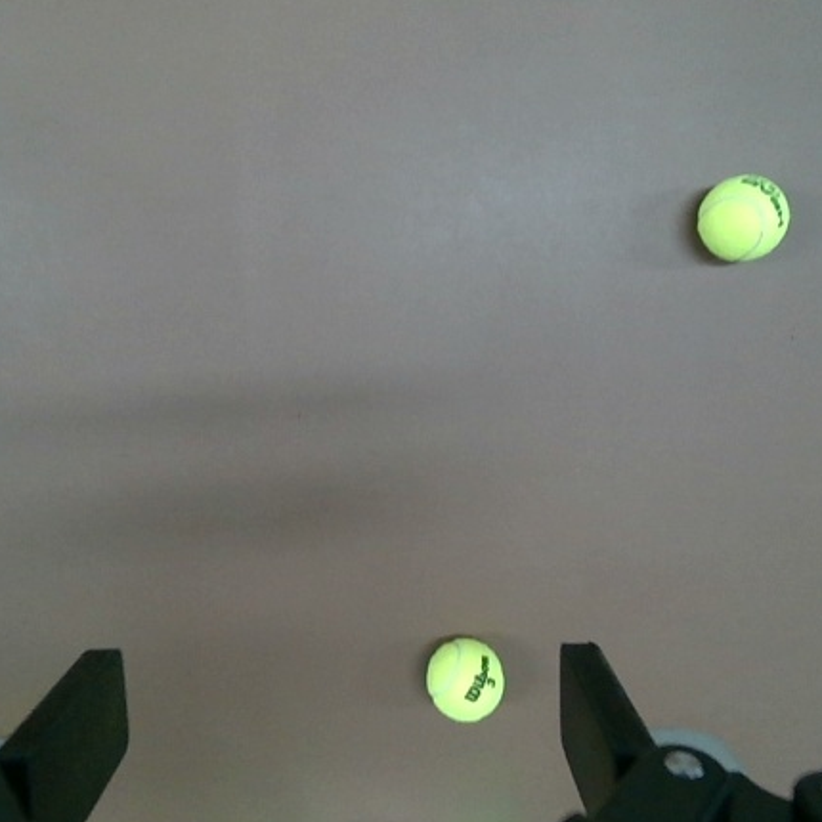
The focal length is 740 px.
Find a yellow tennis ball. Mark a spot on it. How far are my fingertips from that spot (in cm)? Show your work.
Where the fingertips would meet: at (343, 656), depth ≈ 16.4 cm
Yellow tennis ball: at (742, 213), depth ≈ 56.7 cm
Ahead = object depth - fingertip depth = 56.7 - 16.4 = 40.3 cm
Right of the fingertips ≈ 28.0 cm
Down from the fingertips ≈ -19.4 cm
Total distance = √(ahead² + right² + down²) = √(40.3² + 28.0² + (-19.4)²) = 52.8 cm
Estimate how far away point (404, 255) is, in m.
0.634
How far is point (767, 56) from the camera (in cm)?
59.9
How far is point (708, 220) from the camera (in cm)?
58.8
